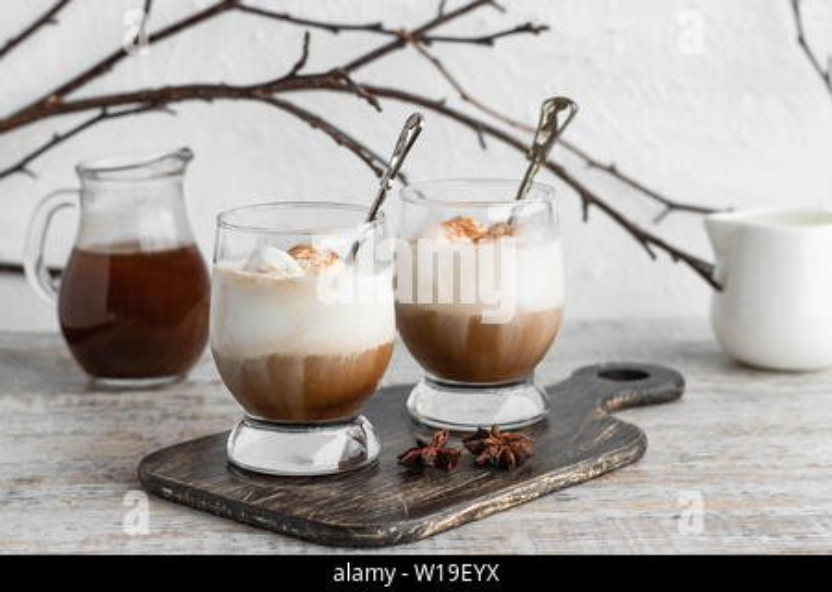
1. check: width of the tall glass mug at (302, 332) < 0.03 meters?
no
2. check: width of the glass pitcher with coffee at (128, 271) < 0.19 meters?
yes
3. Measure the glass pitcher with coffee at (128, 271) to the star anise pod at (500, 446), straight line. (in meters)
~0.224 meters
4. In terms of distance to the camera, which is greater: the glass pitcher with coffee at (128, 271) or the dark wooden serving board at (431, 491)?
the glass pitcher with coffee
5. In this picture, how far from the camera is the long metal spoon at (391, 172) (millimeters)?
~756 millimeters
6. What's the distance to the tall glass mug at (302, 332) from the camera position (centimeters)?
~73.0 centimeters
